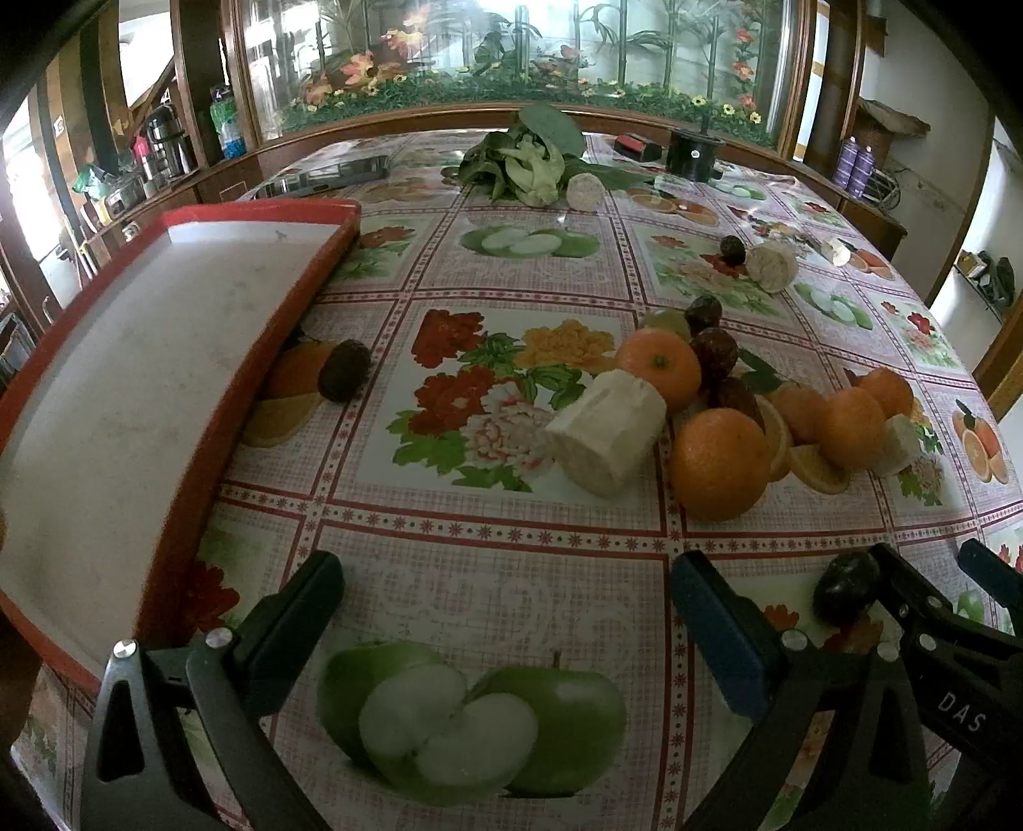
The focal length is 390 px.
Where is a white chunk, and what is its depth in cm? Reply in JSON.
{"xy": [601, 436], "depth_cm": 10.8}
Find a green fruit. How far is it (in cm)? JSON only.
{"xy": [353, 673], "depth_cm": 9.2}
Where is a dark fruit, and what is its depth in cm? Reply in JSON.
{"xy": [346, 367], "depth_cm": 14.4}
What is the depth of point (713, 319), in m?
0.163
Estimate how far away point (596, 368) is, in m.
0.159
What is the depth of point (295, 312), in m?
0.165
